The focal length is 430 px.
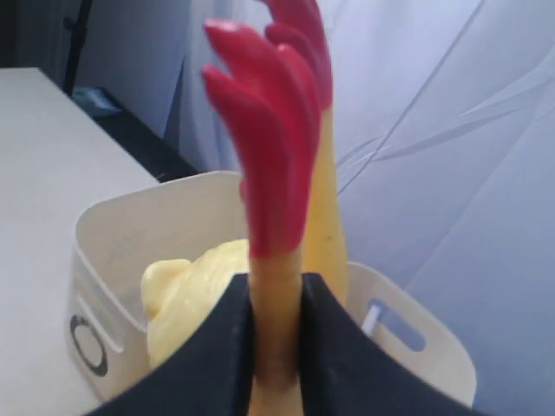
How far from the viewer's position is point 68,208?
583 mm

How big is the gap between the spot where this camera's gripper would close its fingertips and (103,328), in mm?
296

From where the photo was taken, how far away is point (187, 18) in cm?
100.2

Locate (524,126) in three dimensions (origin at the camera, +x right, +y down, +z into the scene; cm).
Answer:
(28.5, -7.3, 49.5)

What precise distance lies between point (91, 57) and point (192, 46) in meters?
0.503

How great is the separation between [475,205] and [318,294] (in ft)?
1.665

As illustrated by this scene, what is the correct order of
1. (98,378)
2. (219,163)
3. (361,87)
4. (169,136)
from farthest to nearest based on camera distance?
(169,136)
(219,163)
(361,87)
(98,378)

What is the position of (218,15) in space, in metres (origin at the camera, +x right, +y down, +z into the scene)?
(-0.116, -0.351, 0.860)

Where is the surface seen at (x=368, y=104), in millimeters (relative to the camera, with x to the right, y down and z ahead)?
(133, -123, 612)

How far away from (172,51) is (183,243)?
0.690 metres

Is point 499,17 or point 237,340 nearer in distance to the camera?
point 237,340

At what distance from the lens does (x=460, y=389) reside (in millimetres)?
410

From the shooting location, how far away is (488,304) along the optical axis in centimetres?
56.1

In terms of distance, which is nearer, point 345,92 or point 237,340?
point 237,340

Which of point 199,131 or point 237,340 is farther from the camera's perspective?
point 199,131

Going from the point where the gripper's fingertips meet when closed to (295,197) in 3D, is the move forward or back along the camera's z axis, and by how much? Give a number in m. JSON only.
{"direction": "back", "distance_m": 0.029}

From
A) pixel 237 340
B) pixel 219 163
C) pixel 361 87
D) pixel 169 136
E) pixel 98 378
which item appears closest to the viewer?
pixel 237 340

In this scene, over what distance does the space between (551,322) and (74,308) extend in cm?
53.3

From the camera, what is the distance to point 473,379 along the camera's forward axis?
0.413m

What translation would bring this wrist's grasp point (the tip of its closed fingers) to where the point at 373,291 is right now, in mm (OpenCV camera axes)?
(111, 84, 368)

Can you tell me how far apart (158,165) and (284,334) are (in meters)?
1.013

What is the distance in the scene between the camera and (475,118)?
1.723ft

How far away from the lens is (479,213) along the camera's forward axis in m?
0.546

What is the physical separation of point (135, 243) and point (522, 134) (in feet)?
1.500

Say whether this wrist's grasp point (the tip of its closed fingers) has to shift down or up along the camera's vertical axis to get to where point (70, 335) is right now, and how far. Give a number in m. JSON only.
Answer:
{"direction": "down", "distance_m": 0.109}

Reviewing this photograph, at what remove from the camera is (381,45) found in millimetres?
583

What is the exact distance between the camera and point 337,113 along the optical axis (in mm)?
649
